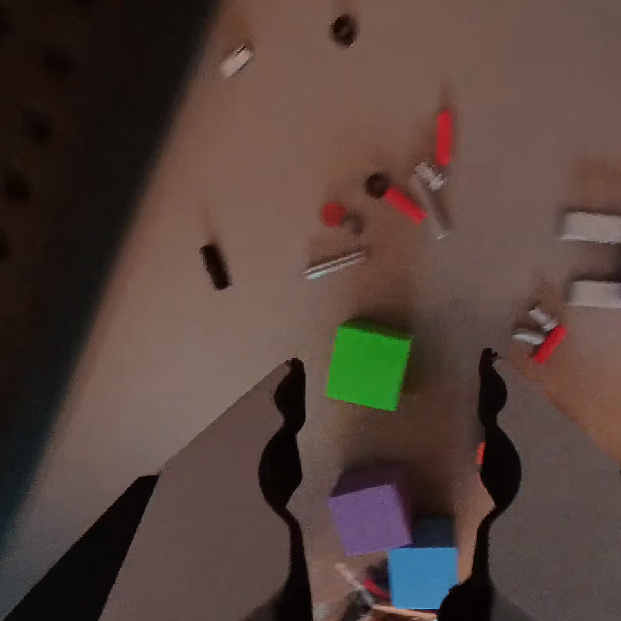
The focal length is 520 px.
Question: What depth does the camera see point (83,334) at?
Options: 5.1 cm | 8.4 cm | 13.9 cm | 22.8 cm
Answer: 22.8 cm

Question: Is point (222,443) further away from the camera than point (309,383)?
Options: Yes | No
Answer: No

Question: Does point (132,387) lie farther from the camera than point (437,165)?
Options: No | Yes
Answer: Yes

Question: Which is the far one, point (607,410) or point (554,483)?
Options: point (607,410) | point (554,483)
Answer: point (607,410)

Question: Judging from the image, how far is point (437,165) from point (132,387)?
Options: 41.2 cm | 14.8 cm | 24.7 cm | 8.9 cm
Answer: 14.8 cm

